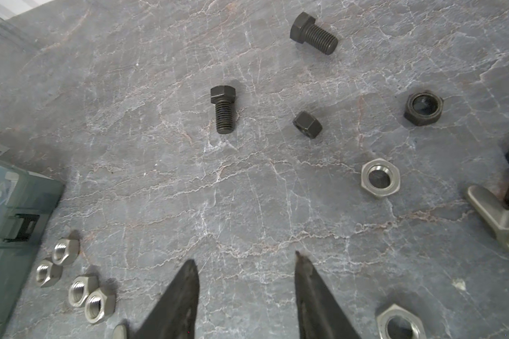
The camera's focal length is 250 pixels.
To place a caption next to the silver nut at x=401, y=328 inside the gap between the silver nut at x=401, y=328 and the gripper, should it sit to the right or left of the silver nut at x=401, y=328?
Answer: left
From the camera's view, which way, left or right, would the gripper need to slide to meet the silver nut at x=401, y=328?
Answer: right
